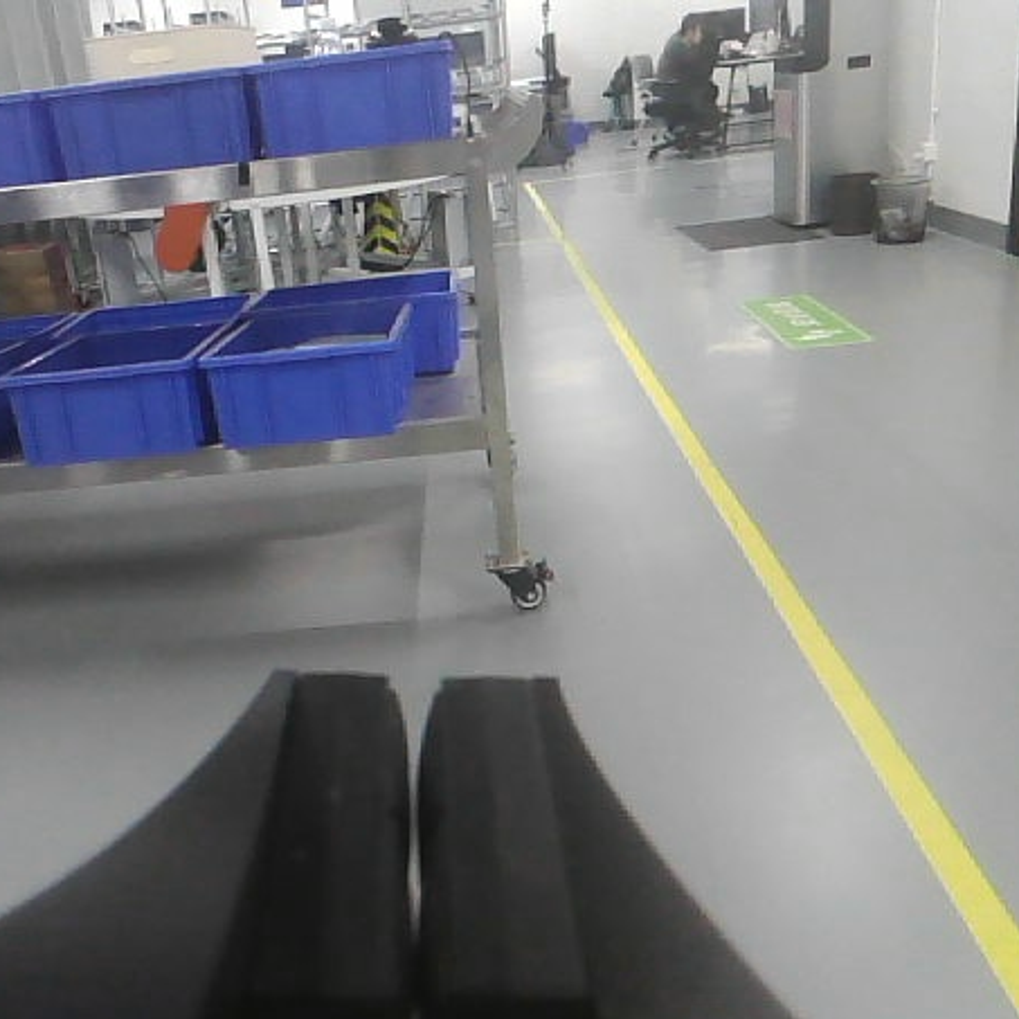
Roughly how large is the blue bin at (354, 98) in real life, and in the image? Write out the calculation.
Real span ≈ 33.1 cm
Edge pixels: (256, 110), (450, 88)
Apparent span = sqrt((450 - 256)^2 + (110 - 88)^2) = 195 px
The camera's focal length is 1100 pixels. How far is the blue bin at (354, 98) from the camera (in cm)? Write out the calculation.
Depth = focal length * real span / apparent span = 1100 * 33.1 / 195 = 186.7 cm
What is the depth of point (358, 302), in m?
2.381
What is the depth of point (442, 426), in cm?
195.0
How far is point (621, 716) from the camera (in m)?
1.731
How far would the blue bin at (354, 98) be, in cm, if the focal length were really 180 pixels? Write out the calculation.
Depth = focal length * real span / apparent span = 180 * 33.1 / 195 = 30.6 cm
